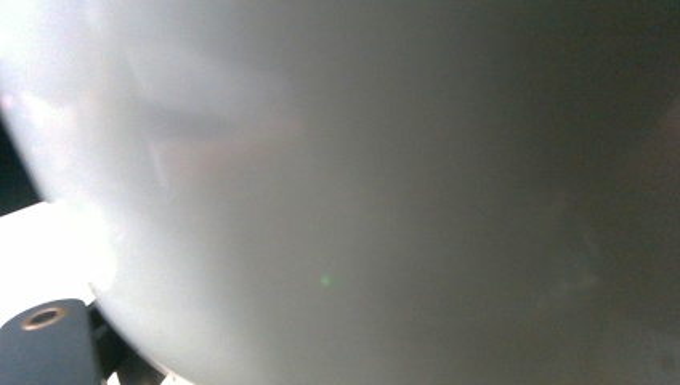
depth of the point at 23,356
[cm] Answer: approx. 5.7 cm
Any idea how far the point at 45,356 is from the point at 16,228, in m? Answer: approx. 0.414 m
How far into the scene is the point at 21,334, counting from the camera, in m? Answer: approx. 0.062 m
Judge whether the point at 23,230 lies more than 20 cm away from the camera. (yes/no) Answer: yes
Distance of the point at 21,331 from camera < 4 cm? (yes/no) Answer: no
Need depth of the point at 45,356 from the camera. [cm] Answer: approx. 5.7 cm
